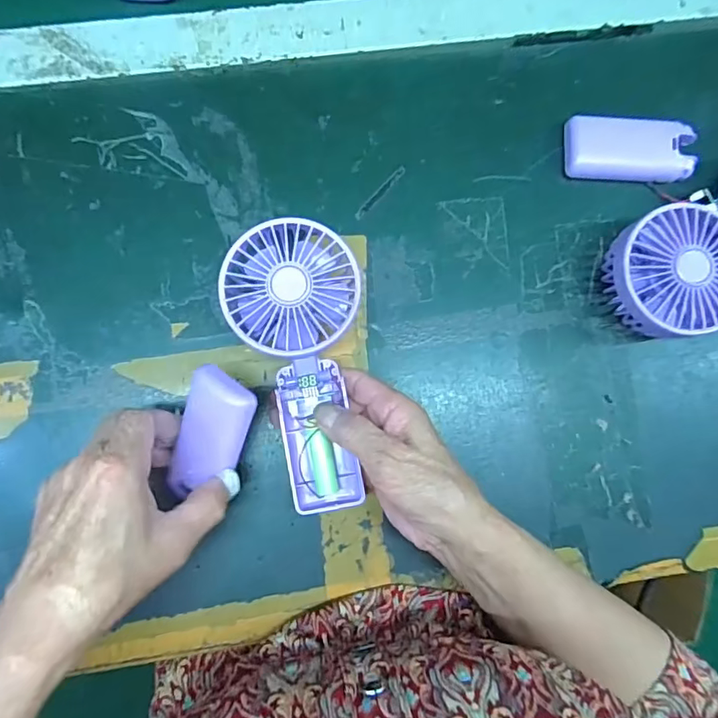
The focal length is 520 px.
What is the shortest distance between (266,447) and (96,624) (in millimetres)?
147

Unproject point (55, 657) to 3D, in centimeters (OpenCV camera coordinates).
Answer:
(-13.4, 13.2, 22.5)

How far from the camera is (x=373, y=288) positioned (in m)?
0.368

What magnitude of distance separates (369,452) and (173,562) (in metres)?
0.117

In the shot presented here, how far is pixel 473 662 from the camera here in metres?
0.262

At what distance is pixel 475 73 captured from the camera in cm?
38.6

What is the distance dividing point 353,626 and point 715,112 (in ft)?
1.486

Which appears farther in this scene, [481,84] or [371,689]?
[481,84]

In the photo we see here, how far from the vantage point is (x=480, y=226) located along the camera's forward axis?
1.237 feet

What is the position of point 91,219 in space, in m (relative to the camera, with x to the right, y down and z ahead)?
(-0.185, -0.096, 0.353)

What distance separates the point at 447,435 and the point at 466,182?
184 millimetres

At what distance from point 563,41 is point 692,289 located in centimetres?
20.8

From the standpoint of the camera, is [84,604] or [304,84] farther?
[304,84]

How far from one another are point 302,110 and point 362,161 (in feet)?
0.185

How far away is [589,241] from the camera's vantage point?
38.2 cm

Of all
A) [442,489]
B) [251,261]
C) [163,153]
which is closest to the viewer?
[442,489]

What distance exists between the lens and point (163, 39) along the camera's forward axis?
0.361m

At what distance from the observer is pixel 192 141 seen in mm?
364

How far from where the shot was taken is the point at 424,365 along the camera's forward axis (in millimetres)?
366

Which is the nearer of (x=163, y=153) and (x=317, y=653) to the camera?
(x=317, y=653)

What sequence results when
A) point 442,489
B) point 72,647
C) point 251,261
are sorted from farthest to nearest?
point 251,261
point 442,489
point 72,647

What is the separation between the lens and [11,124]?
0.354 m

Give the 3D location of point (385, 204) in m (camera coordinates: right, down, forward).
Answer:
(0.019, -0.111, 0.371)
